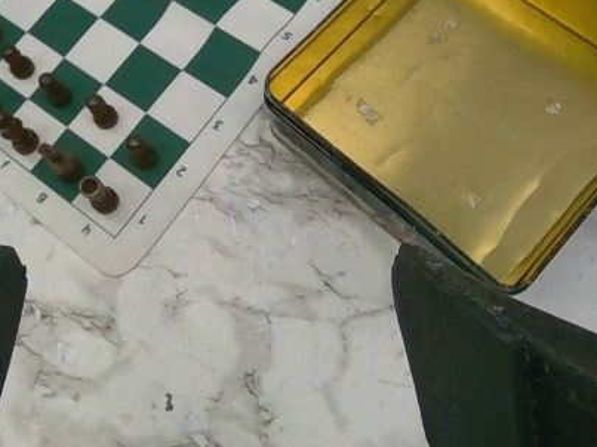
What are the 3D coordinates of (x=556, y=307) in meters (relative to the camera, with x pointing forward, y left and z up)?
(0.365, -0.137, -0.044)

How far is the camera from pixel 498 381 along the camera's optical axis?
9.7cm

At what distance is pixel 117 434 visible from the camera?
1.156ft

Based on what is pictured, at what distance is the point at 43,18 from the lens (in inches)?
16.55

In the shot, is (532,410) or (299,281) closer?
(532,410)

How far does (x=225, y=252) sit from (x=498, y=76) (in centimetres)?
19.5

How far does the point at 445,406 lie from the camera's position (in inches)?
4.76

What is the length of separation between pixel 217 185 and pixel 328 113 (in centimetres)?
8.1

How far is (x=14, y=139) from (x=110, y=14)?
109 millimetres

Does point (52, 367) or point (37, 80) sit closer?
point (52, 367)

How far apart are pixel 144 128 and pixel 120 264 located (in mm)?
88

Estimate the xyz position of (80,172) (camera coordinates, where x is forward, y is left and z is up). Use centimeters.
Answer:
(38.6, 13.5, 3.2)

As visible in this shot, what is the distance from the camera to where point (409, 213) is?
1.073ft

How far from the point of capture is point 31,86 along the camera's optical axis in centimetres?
40.7

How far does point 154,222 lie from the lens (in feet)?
1.250

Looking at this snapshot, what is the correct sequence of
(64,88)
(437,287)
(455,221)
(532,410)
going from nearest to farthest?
(532,410) < (437,287) < (455,221) < (64,88)

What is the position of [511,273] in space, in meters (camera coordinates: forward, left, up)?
(0.364, -0.114, -0.026)

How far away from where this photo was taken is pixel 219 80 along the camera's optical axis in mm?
403

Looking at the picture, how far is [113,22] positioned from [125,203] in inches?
5.10

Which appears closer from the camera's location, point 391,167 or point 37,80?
point 391,167

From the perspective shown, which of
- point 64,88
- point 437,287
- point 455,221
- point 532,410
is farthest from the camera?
point 64,88

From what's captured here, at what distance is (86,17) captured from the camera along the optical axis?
0.419 m

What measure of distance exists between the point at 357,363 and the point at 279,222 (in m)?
0.090
